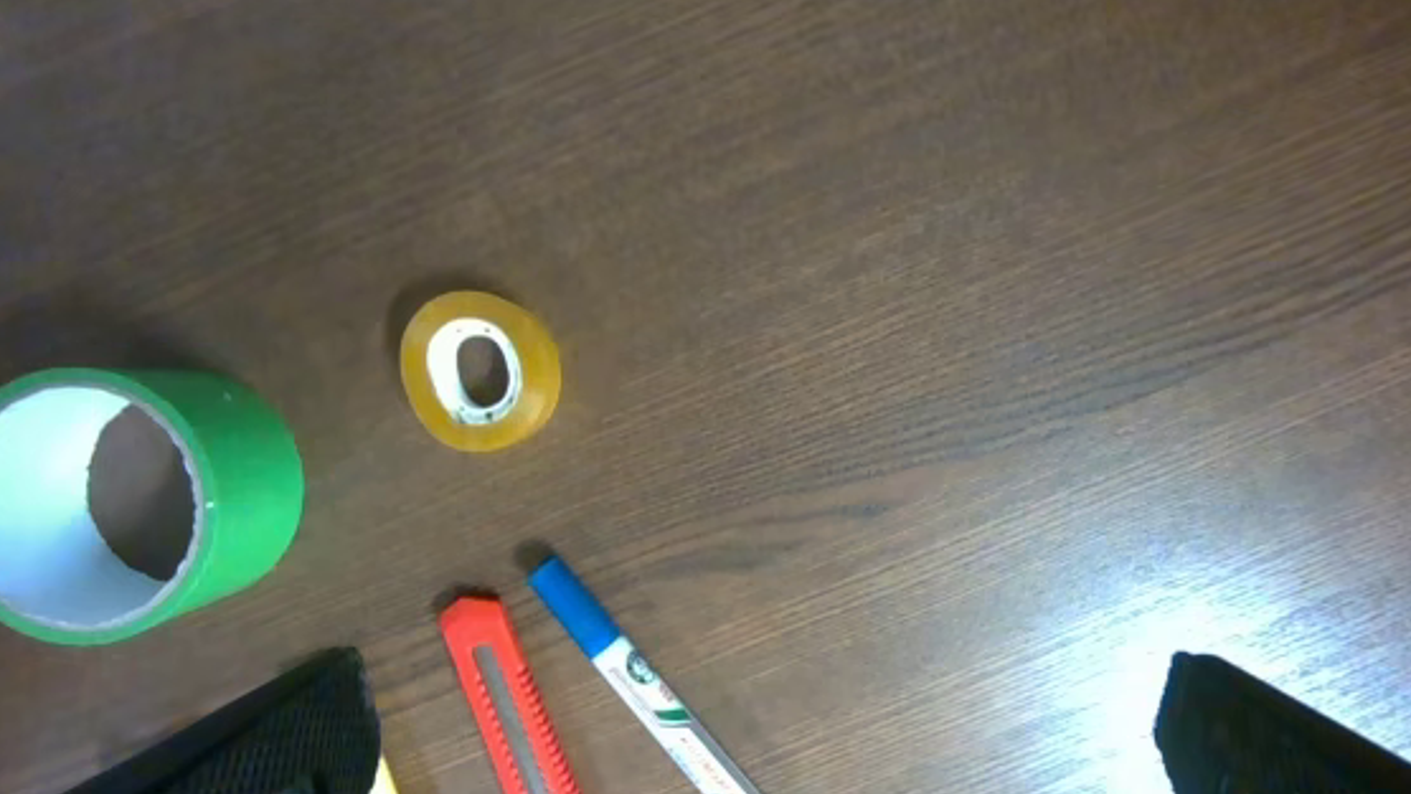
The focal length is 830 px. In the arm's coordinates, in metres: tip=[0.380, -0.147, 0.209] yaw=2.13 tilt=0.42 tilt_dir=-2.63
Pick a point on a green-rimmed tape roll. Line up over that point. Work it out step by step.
Green-rimmed tape roll: at (52, 582)
Where the gripper would land: (764, 480)
Offset right in the image ≈ -0.243 m
Offset up in the image ≈ -0.034 m
Image right, in the arm's axes = (cos(yaw), sin(yaw)) = (cos(2.13), sin(2.13)) = (-0.531, 0.848)
Image up, in the arm's axes = (-sin(yaw), cos(yaw)) = (-0.848, -0.531)
Move = offset right * image right + offset up * image up = -0.243 * (-0.531, 0.848) + (-0.034) * (-0.848, -0.531) = (0.158, -0.188) m
Goal = tip + move = (0.380, -0.147) + (0.158, -0.188) = (0.538, -0.335) m
Length of the move = sqrt(0.158^2 + (-0.188)^2) = 0.246 m
Lined up already (within 0.02 m)? 0.246 >= 0.02, so no
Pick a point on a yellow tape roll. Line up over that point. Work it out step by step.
Yellow tape roll: at (463, 315)
Where the gripper would land: (764, 480)
Offset right in the image ≈ -0.107 m
Offset up in the image ≈ 0.060 m
Image right, in the arm's axes = (cos(yaw), sin(yaw)) = (cos(2.13), sin(2.13)) = (-0.531, 0.848)
Image up, in the arm's axes = (-sin(yaw), cos(yaw)) = (-0.848, -0.531)
Move = offset right * image right + offset up * image up = -0.107 * (-0.531, 0.848) + 0.060 * (-0.848, -0.531) = (0.006, -0.123) m
Goal = tip + move = (0.380, -0.147) + (0.006, -0.123) = (0.386, -0.270) m
Length of the move = sqrt(0.006^2 + (-0.123)^2) = 0.123 m
Lined up already (within 0.02 m)? 0.123 >= 0.02, so no
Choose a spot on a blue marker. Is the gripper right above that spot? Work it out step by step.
Blue marker: at (666, 719)
Where the gripper would land: (764, 480)
Offset right in the image ≈ -0.035 m
Offset up in the image ≈ -0.086 m
Image right, in the arm's axes = (cos(yaw), sin(yaw)) = (cos(2.13), sin(2.13)) = (-0.531, 0.848)
Image up, in the arm's axes = (-sin(yaw), cos(yaw)) = (-0.848, -0.531)
Move = offset right * image right + offset up * image up = -0.035 * (-0.531, 0.848) + (-0.086) * (-0.848, -0.531) = (0.092, 0.016) m
Goal = tip + move = (0.380, -0.147) + (0.092, 0.016) = (0.472, -0.131) m
Length of the move = sqrt(0.092^2 + 0.016^2) = 0.093 m
Lined up (within 0.02 m)? 0.093 >= 0.02, so no
